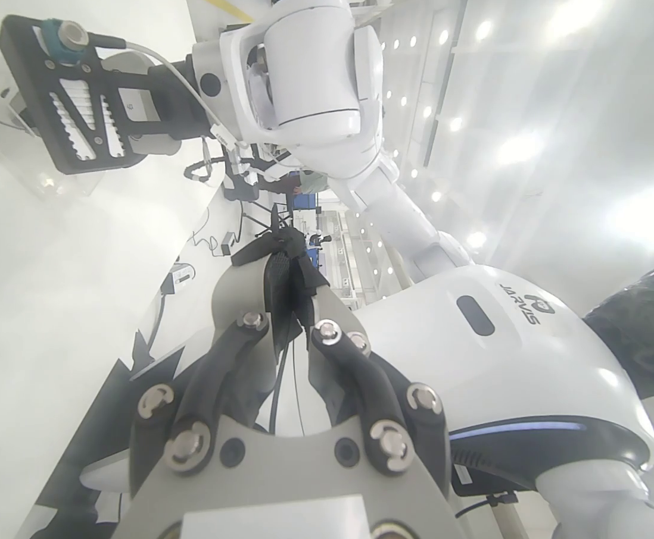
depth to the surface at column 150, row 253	0.39 m.
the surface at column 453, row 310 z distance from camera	0.41 m.
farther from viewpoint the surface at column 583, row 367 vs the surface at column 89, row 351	The surface at column 583, row 367.
